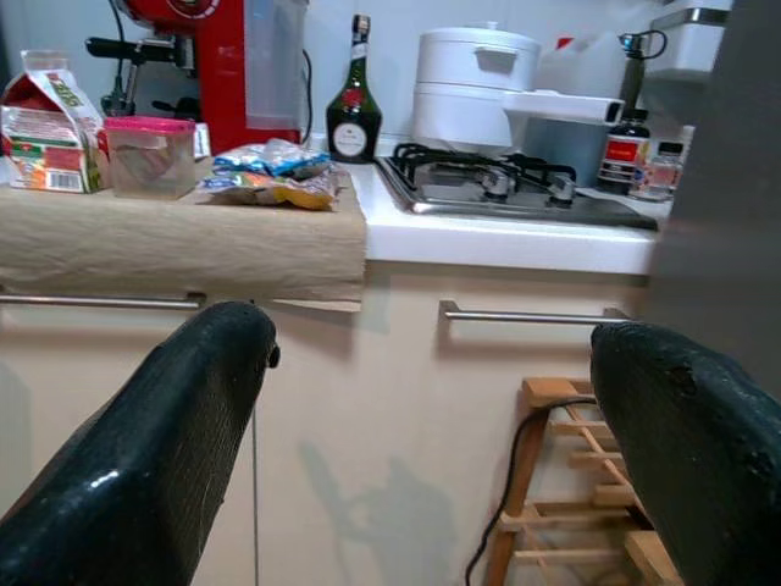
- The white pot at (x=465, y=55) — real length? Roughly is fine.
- 18 centimetres
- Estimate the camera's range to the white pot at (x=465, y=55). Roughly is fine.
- 70 centimetres
